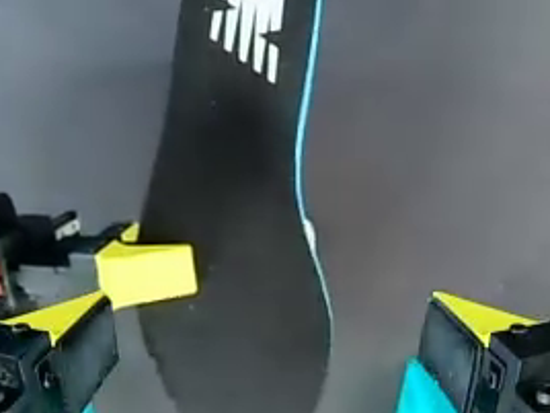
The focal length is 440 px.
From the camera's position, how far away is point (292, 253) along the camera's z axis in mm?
178

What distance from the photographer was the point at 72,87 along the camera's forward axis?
0.411 meters

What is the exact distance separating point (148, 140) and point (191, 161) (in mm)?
272

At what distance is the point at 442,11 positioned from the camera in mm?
384

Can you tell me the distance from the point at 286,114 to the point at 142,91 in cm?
29.2

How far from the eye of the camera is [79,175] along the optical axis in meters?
0.436

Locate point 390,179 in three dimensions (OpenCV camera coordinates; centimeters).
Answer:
(11.8, -2.5, 43.1)

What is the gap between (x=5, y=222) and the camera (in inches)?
7.65

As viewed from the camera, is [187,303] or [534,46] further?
[534,46]

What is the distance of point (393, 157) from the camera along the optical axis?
16.72 inches

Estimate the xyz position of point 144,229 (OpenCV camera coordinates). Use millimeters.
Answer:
(-56, 11, 184)

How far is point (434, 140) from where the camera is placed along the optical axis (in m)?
0.419

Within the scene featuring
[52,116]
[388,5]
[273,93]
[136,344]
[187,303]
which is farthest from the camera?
[136,344]

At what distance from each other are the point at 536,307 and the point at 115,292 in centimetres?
50.8

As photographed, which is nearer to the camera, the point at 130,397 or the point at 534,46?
the point at 534,46

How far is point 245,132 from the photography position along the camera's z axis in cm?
16.9

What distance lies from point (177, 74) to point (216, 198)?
0.053 m

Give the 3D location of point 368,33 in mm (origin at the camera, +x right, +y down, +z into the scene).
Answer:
(92, -166, 393)

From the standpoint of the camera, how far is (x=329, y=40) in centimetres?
39.5

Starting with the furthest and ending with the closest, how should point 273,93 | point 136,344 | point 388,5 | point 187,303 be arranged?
point 136,344 → point 388,5 → point 187,303 → point 273,93

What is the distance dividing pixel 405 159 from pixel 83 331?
386mm

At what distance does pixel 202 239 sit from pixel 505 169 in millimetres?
377

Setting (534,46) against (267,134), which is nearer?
(267,134)
